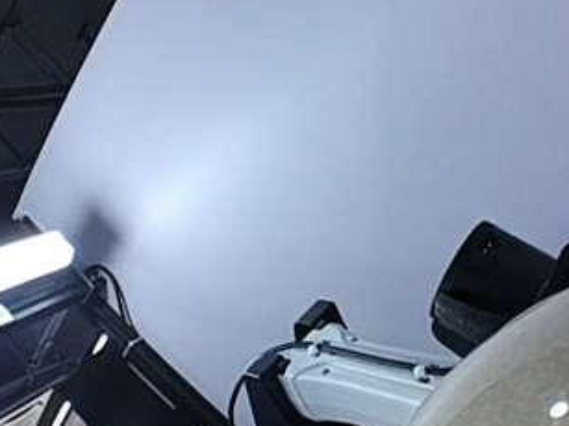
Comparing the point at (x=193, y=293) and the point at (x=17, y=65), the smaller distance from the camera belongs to the point at (x=193, y=293).
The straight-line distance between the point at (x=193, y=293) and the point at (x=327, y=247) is 0.215 m.
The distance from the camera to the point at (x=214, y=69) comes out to 0.794 m.
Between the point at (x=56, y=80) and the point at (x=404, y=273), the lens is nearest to the point at (x=404, y=273).
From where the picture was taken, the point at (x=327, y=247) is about 0.780 m away.
